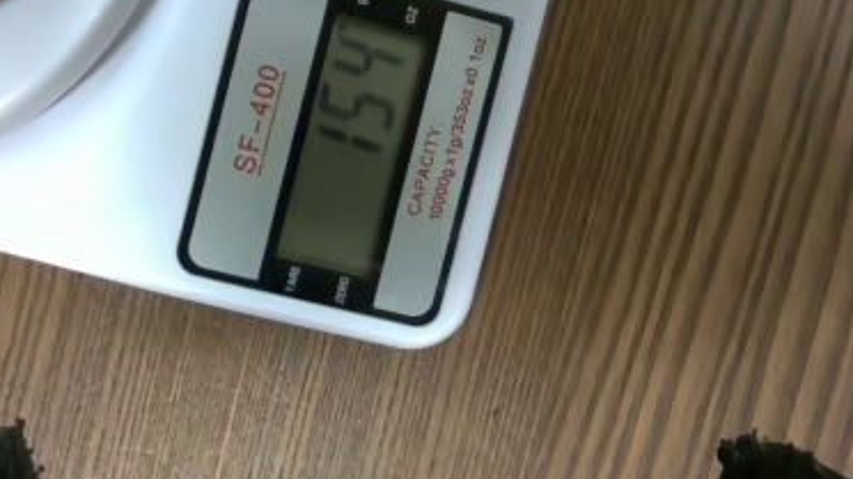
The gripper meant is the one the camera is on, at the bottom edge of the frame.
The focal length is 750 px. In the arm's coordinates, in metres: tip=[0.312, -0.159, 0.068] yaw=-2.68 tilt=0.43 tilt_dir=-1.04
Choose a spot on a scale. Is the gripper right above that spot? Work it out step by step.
Scale: at (214, 140)
Going straight down, the gripper lands at: (406, 346)
Error right in the image ≈ -0.039 m
Error up in the image ≈ 0.046 m
Image right, in the arm's axes = (cos(yaw), sin(yaw)) = (cos(-2.68), sin(-2.68)) = (-0.895, -0.445)
Image up, in the arm's axes = (-sin(yaw), cos(yaw)) = (0.445, -0.895)
Move = error right × image right + error up × image up = -0.039 × (-0.895, -0.445) + 0.046 × (0.445, -0.895) = (0.055, -0.024) m
Target = tip + move = (0.312, -0.159) + (0.055, -0.024) = (0.367, -0.183) m
Distance to move = √(0.055² + (-0.024)²) = 0.060 m
Lined up (within 0.02 m)? 0.060 ≥ 0.02, so no
